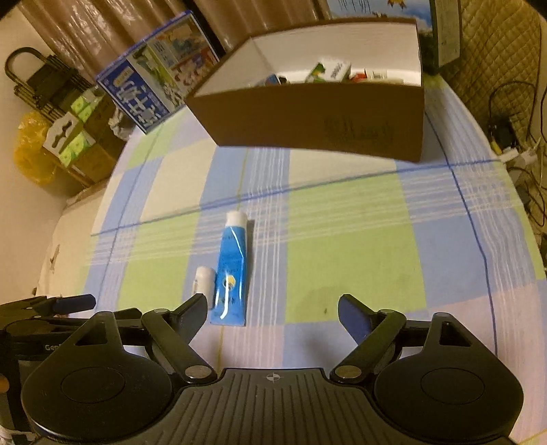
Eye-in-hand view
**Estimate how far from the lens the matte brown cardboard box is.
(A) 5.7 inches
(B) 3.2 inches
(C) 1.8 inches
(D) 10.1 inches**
(D)

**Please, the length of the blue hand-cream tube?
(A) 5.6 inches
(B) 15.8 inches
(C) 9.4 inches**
(A)

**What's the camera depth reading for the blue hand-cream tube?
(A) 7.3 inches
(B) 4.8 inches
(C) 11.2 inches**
(C)

